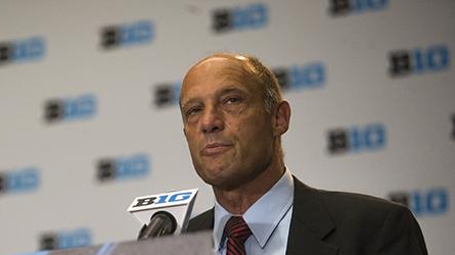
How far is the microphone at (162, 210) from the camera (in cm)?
333.8
